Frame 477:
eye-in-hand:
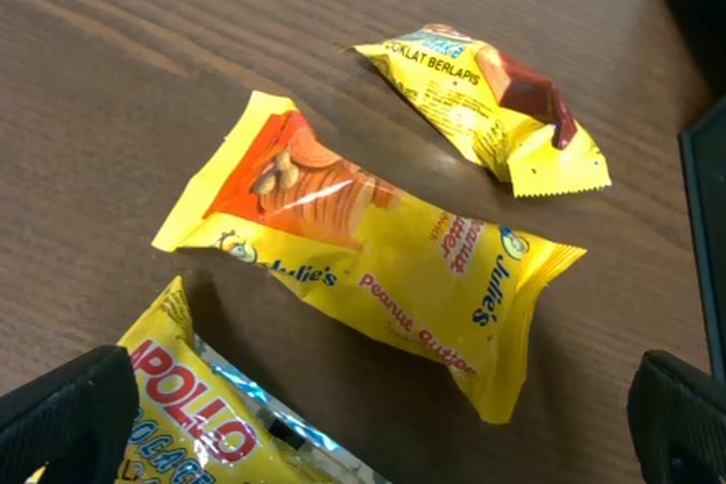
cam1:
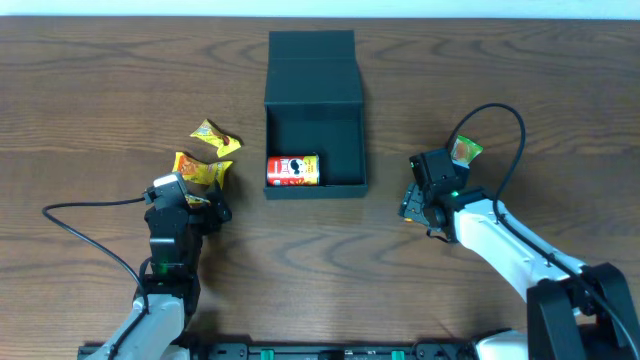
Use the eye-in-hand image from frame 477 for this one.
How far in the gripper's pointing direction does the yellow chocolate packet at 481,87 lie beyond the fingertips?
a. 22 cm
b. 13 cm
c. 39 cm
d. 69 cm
b
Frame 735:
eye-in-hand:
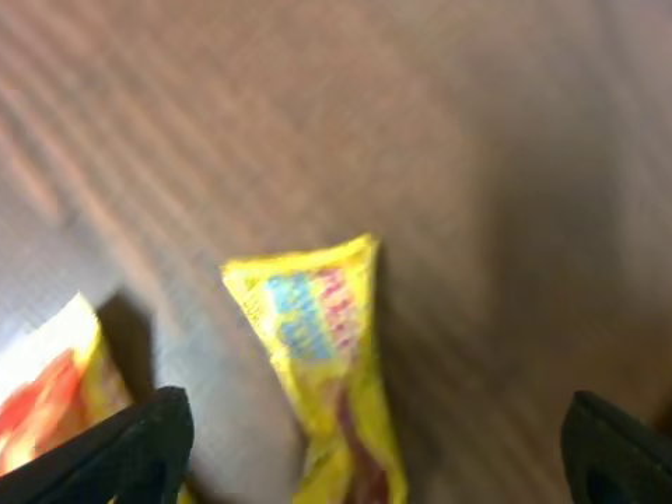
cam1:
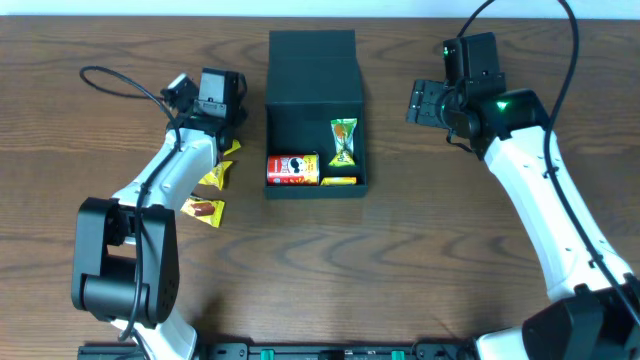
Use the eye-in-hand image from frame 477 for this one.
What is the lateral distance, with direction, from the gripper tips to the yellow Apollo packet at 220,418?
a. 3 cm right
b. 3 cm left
b
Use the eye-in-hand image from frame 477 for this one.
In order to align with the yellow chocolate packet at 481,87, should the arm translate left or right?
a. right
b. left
a
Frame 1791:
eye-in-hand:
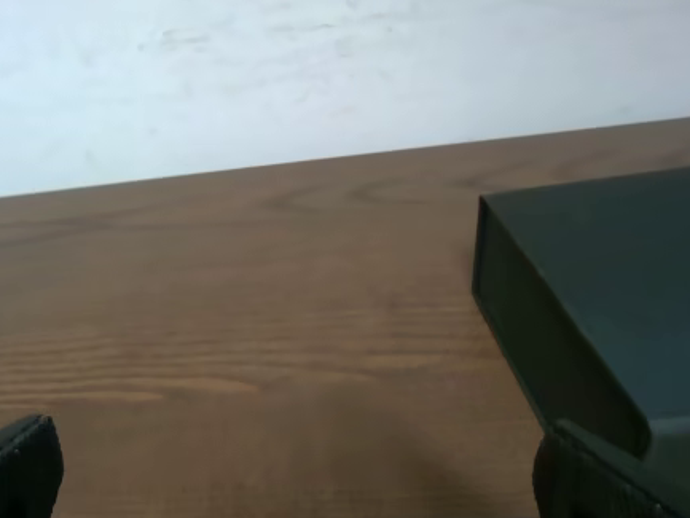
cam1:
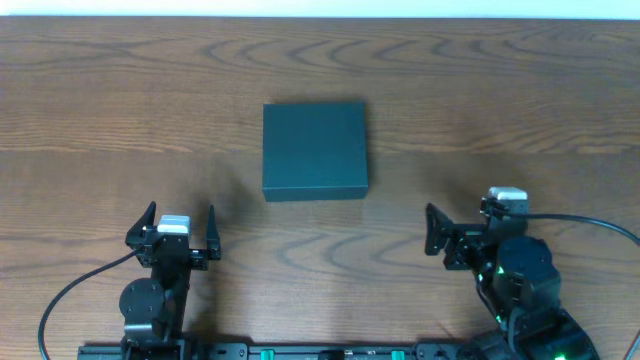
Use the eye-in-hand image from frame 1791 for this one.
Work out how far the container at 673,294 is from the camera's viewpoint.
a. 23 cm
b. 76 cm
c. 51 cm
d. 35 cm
a
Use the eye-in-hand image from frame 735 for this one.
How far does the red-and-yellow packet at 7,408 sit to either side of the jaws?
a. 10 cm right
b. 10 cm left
b
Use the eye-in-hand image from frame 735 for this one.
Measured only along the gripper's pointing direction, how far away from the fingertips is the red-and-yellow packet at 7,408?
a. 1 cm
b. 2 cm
b
